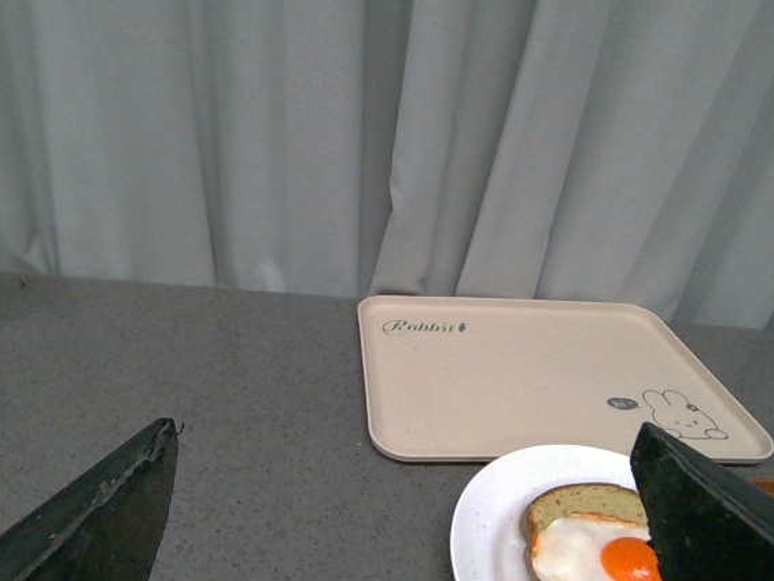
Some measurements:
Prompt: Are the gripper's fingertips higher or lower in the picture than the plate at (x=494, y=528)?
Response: higher

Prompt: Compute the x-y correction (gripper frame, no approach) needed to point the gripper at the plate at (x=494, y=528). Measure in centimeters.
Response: 9 cm right, then 25 cm down

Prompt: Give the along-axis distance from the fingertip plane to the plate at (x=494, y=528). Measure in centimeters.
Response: 19 cm

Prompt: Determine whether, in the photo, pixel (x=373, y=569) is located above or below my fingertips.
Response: below

